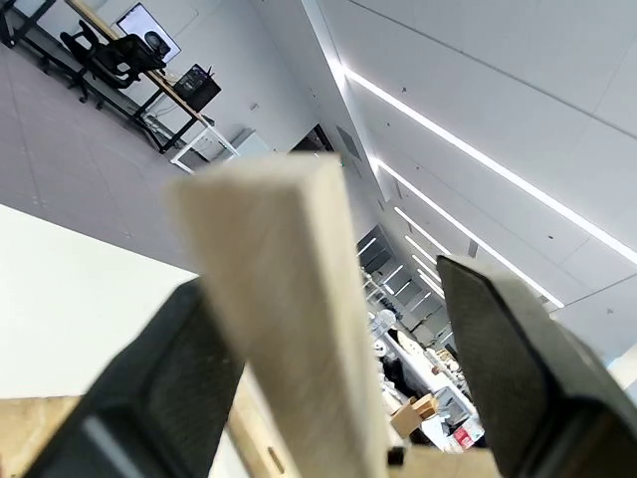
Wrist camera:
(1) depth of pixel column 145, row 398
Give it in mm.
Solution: 51 millimetres
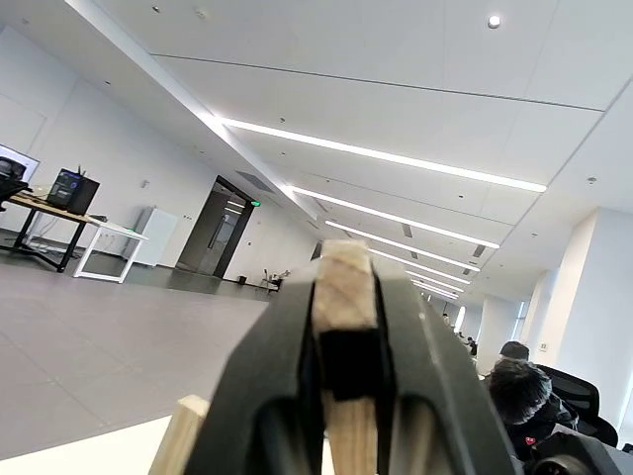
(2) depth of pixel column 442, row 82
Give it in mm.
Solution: 2088 millimetres
